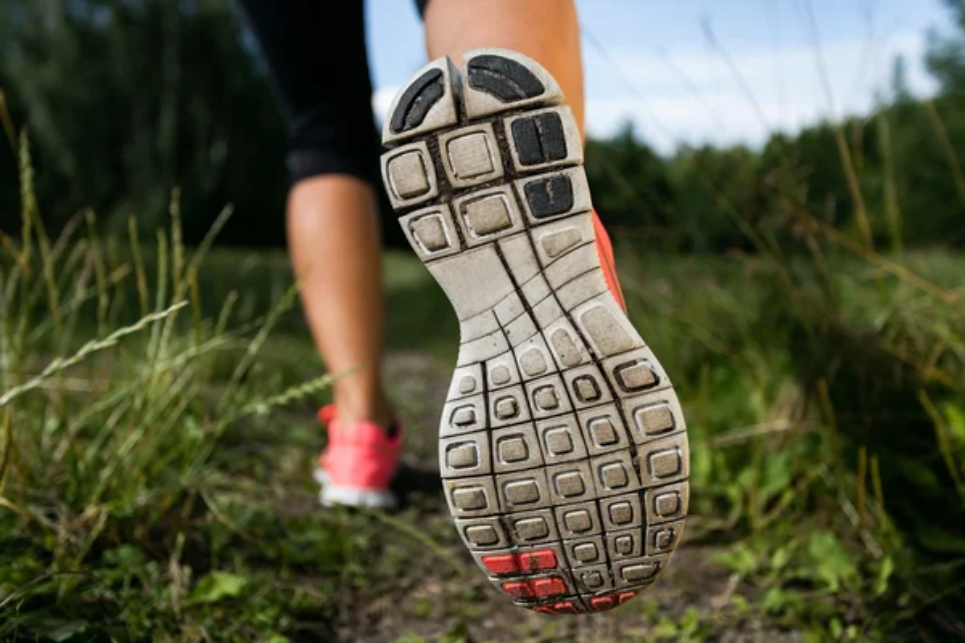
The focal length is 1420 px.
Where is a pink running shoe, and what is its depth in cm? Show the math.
Location: (536, 344)
Opposite edges: (464, 55), (603, 610)
Span in the image = √((603 - 464)² + (610 - 55)²) = 572 px
True span ≈ 25.0 cm
Depth = focal length × true span / span in the image = 1420 × 25.0 / 572 = 62.1 cm
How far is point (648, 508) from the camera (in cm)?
62.3
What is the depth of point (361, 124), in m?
0.933
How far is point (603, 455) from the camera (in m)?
0.619
